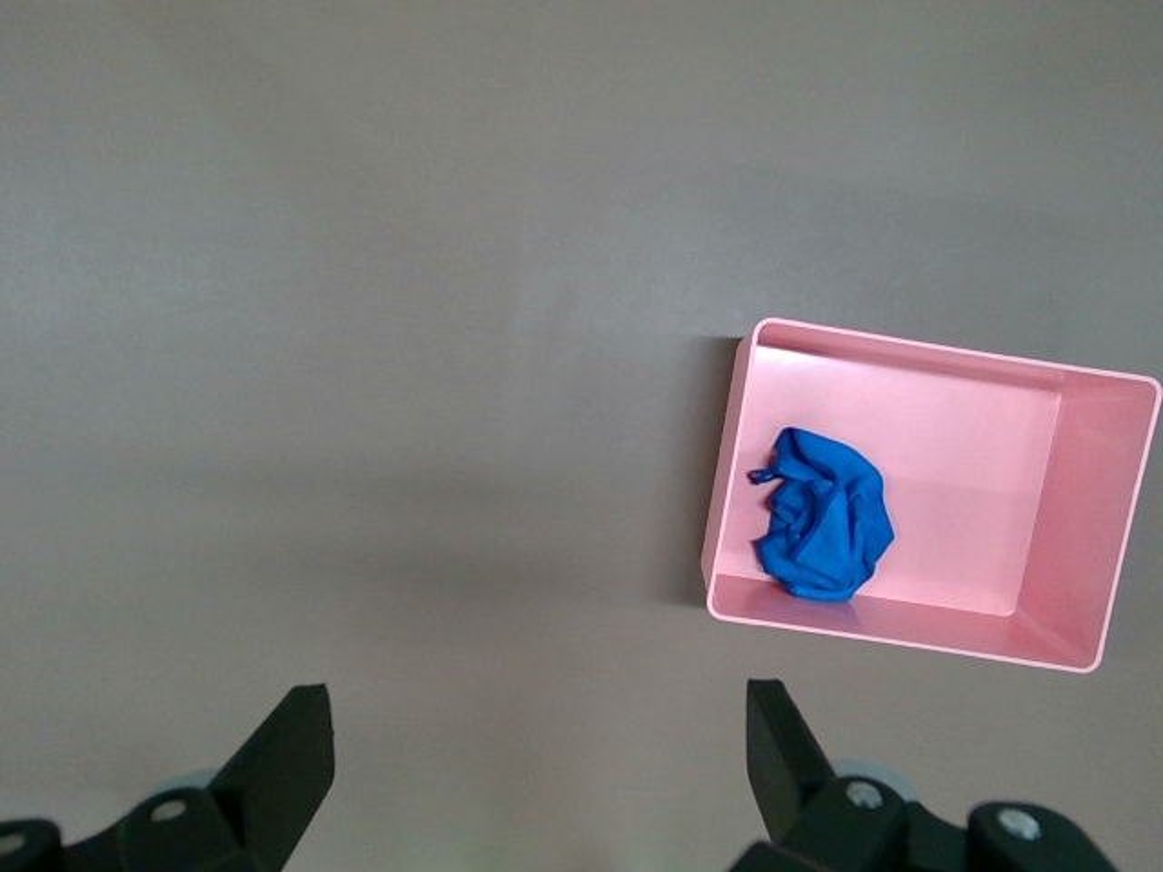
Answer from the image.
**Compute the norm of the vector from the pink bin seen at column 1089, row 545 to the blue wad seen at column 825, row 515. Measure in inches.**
8.5 in.

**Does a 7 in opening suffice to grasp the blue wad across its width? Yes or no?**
Yes.

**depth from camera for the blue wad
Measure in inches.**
24.1 in.

